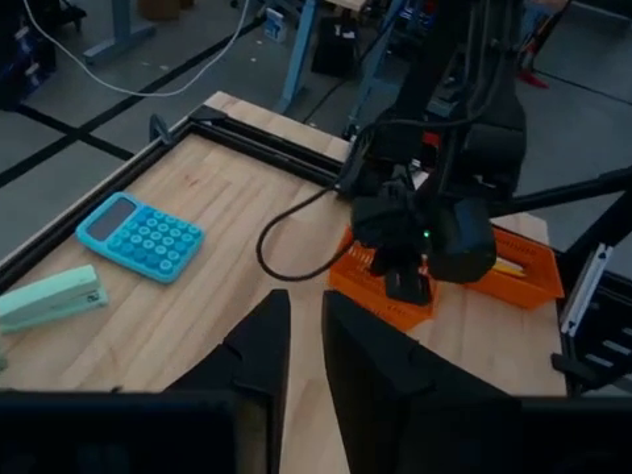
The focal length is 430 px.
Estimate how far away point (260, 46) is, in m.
3.35
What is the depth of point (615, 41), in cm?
524.9
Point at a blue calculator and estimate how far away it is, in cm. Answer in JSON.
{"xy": [145, 238], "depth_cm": 60.0}
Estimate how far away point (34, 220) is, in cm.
171.8
